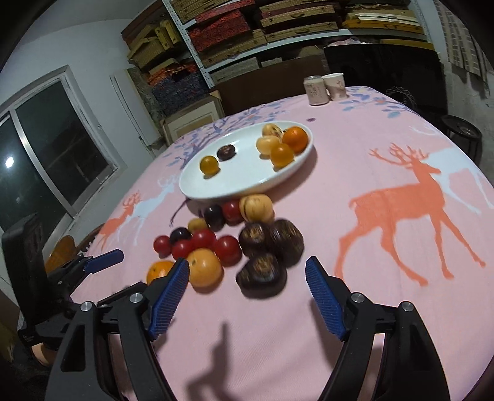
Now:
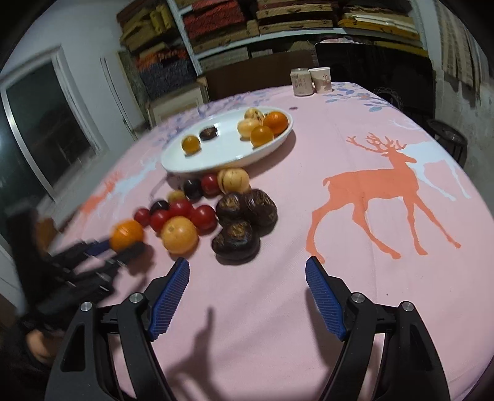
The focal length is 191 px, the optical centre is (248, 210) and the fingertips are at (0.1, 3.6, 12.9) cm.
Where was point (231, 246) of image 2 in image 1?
[257, 282]
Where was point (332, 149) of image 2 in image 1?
[356, 165]
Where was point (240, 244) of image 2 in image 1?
[266, 280]
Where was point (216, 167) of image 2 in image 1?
[237, 193]
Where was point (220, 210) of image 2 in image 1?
[244, 241]
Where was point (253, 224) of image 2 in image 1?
[279, 257]
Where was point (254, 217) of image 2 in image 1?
[280, 250]
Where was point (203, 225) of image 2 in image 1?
[226, 257]
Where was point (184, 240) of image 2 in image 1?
[208, 273]
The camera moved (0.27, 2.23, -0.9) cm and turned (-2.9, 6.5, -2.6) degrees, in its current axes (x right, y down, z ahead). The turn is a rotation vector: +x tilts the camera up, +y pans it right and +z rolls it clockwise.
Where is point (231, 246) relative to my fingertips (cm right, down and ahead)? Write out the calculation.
In image 1: (257, 282)
Lens distortion: too large to triangulate
Estimated depth ≈ 16.9 cm
Right of the camera = (x - centre x) · depth / focal length = (231 - 248) · 16.9 / 191 = -1.5 cm
Down from the camera = (y - centre y) · depth / focal length = (246 - 210) · 16.9 / 191 = 3.2 cm
Offset = (right, down, depth) - fingertips = (-1.5, 3.2, 16.9) - (0.1, 3.6, 12.9) = (-1.6, -0.4, 4.0) cm
Would closing now pinch that exact spot? no
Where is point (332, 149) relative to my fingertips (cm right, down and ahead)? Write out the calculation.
In image 1: (356, 165)
Lens distortion: too large to triangulate
Estimated depth ≈ 26.4 cm
Right of the camera ≈ 13.0 cm
Down from the camera ≈ -9.5 cm
Offset = (right, down, depth) - fingertips = (13.0, -9.5, 26.4) - (0.1, 3.6, 12.9) = (12.9, -13.1, 13.5) cm
Would closing now pinch that exact spot? no
